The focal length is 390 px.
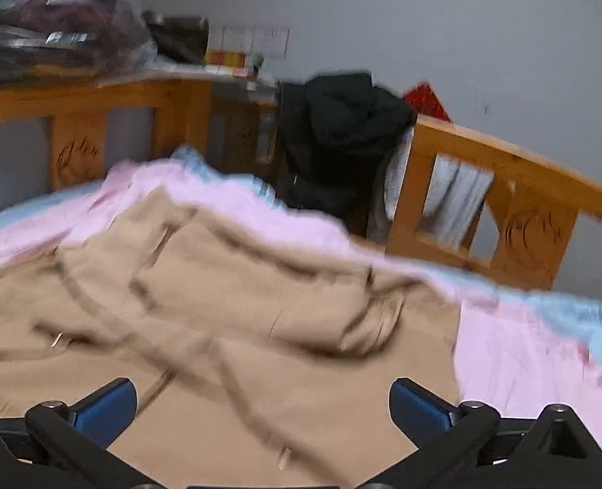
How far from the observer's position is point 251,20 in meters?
2.391

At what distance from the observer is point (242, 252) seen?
469mm

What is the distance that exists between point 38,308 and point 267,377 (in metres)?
0.240

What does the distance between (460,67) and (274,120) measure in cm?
135.1

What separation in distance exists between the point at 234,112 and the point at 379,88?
1.273 ft

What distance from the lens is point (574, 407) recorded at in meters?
0.344

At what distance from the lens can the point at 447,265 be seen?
2.078ft

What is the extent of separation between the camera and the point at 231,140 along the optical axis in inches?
40.03

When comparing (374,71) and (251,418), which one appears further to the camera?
(374,71)

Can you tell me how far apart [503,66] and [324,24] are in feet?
3.597

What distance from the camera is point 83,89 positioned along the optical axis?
0.592m

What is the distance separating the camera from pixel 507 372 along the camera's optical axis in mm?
393

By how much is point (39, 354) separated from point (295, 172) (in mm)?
859

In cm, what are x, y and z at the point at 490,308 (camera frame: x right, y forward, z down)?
(27.5, 51.1, 8.4)

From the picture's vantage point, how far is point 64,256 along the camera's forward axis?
1.266ft

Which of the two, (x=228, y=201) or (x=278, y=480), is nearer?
(x=278, y=480)

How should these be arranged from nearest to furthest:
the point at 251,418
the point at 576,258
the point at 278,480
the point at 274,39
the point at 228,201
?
the point at 278,480 → the point at 251,418 → the point at 228,201 → the point at 576,258 → the point at 274,39

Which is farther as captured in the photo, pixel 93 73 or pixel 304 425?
pixel 93 73

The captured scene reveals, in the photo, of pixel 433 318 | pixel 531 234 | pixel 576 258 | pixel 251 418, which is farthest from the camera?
pixel 576 258

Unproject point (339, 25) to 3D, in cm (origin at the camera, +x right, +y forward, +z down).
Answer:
(25.9, 212.5, -134.3)

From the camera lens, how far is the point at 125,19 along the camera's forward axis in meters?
0.550

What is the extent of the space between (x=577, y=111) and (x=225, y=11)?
92.58 inches

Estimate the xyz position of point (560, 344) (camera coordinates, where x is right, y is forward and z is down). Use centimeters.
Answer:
(37.2, 45.2, 12.8)
